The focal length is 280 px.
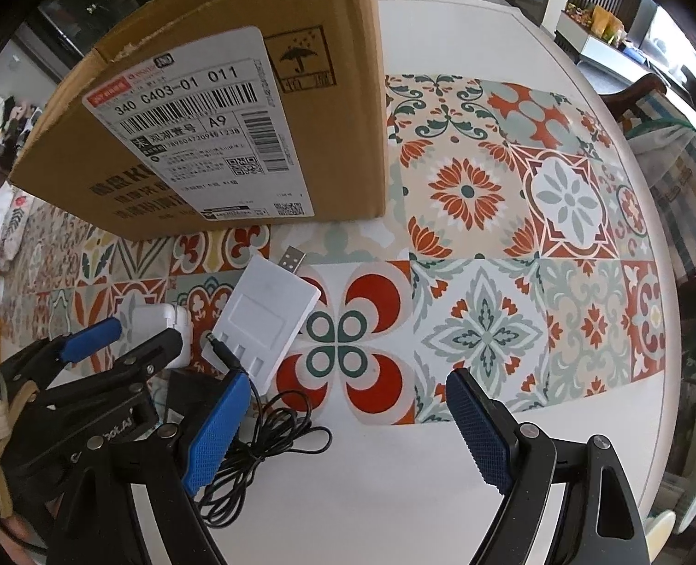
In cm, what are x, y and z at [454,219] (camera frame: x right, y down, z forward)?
(7.0, -4.2, 17.5)

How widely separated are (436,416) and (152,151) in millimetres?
203

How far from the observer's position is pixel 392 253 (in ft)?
0.574

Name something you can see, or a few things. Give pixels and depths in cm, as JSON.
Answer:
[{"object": "desk", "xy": [436, 509], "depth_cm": 13.2}, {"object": "flat white hub", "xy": [270, 320], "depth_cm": 15.8}]

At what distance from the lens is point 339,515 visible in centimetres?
13.9

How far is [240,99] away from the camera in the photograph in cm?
7.6

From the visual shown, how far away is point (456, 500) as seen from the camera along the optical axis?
0.433ft

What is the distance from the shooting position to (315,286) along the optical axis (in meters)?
0.177

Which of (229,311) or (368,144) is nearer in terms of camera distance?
(368,144)

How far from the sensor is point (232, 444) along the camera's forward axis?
13.9cm

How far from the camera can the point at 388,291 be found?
17.0cm

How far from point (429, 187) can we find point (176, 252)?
199 millimetres

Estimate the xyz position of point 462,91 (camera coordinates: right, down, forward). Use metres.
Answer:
(0.104, -0.176, 0.202)

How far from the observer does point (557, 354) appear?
145mm

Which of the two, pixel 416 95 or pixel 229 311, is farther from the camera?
pixel 416 95

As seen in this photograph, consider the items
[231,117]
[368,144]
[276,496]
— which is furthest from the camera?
[276,496]

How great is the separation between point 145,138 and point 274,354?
130mm

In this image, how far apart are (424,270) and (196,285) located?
0.526ft
